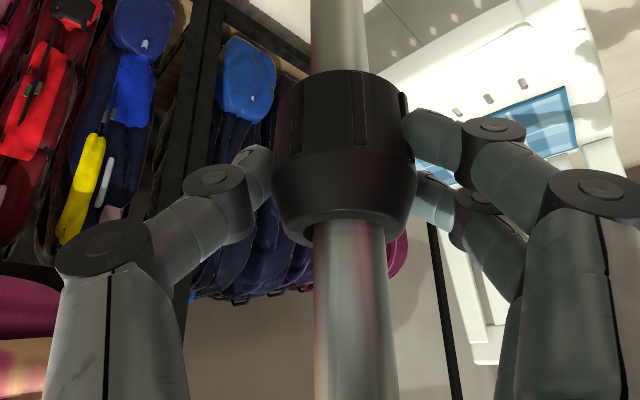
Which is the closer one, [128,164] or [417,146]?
[417,146]

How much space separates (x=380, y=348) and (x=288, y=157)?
59mm

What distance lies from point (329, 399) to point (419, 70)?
1.647ft

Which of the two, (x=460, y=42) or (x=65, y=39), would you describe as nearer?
(x=460, y=42)

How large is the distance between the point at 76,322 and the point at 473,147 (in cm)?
9.6

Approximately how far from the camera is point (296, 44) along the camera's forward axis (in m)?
1.006

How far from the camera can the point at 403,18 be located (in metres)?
0.935

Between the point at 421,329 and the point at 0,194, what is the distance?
1602mm

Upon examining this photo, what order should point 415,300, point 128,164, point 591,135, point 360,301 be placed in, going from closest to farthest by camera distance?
point 360,301 < point 128,164 < point 591,135 < point 415,300

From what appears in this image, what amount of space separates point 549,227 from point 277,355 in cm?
116.0

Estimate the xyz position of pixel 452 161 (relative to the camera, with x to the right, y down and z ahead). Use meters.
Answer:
(0.038, -0.011, 0.103)

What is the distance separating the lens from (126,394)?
2.08 inches

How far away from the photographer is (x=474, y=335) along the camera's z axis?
2.542 feet

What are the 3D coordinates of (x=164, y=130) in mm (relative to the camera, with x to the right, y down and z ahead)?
(-392, -175, 912)

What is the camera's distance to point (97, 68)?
595 millimetres

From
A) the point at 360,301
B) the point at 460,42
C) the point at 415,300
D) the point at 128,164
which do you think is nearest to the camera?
the point at 360,301

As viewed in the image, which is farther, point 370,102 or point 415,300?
point 415,300

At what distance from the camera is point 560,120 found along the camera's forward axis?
0.603 meters

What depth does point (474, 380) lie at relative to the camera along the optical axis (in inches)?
72.43

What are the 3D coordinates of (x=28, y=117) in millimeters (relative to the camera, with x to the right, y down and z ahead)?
(-402, -114, 499)

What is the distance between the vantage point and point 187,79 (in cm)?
64.1

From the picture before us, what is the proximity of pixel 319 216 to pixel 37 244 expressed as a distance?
765 millimetres

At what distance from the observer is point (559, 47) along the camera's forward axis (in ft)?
1.528
